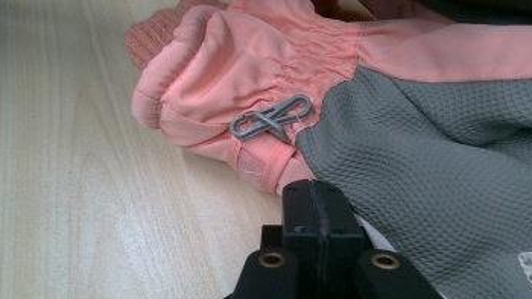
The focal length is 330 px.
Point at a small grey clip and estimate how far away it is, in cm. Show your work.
Position in the image: (266, 119)
Opposite edges: (239, 139), (310, 112)
Span in the image = √((310 - 239)² + (139 - 112)²) = 76 px
True span ≈ 2.5 cm
Distance from the camera = focal length · true span / span in the image = 330 · 2.5 / 76 = 10.9 cm
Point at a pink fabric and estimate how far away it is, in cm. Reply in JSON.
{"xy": [210, 62], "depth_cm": 11.0}
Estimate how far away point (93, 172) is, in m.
0.150
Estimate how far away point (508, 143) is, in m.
0.096
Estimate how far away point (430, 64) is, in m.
0.100
